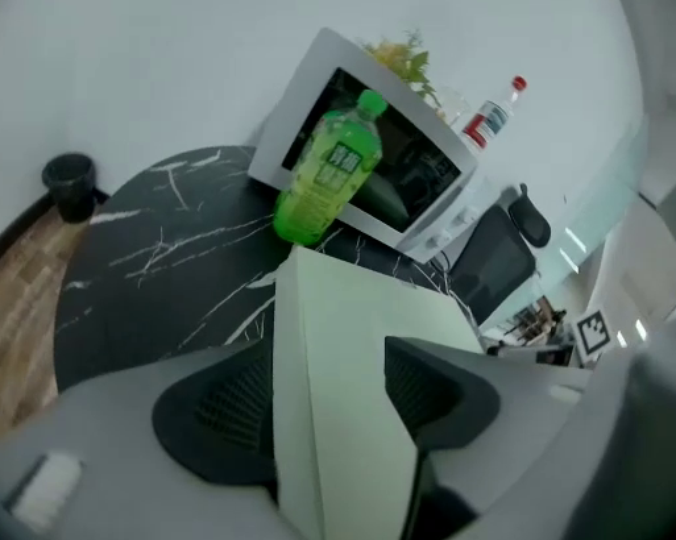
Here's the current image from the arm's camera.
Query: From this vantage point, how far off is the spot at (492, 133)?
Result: 0.288 m
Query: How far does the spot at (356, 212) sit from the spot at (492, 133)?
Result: 0.337 m
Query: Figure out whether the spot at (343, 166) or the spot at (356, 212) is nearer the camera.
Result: the spot at (343, 166)
